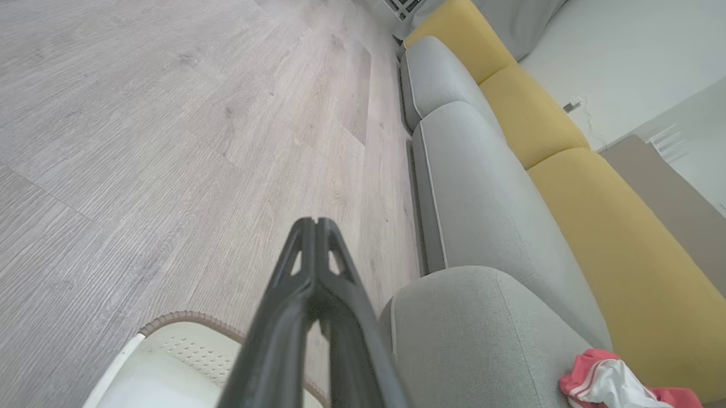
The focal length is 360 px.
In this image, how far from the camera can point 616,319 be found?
1.272m

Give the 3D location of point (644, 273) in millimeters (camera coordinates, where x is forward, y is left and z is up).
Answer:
(1307, -963, -238)

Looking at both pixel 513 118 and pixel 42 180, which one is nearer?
pixel 42 180

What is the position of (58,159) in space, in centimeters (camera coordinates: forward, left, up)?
(49.3, 47.1, 6.8)

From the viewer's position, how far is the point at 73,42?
612mm

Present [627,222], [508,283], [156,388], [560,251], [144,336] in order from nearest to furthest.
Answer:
[144,336] < [156,388] < [508,283] < [560,251] < [627,222]

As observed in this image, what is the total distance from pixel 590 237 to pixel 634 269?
0.218 meters

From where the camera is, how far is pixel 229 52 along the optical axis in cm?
102.5

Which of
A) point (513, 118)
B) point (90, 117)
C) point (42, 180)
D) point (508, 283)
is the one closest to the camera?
point (42, 180)

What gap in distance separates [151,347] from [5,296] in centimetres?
18.6

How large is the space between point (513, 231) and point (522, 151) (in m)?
1.173

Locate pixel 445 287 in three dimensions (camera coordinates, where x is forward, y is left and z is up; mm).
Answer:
(715, -156, -160)

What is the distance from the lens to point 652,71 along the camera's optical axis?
88.35 inches

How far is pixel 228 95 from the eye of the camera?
3.000 feet

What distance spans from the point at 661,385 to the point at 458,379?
94.4 centimetres

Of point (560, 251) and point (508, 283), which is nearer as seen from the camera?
point (508, 283)

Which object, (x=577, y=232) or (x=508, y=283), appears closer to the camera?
(x=508, y=283)

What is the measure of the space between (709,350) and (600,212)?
24.41 inches

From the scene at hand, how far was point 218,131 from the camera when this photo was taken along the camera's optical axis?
80.9 centimetres

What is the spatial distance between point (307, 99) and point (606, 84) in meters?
2.194

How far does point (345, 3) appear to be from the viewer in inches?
103.18

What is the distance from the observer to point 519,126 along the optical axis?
2.221 m

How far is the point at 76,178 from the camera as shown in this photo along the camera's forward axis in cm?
50.3
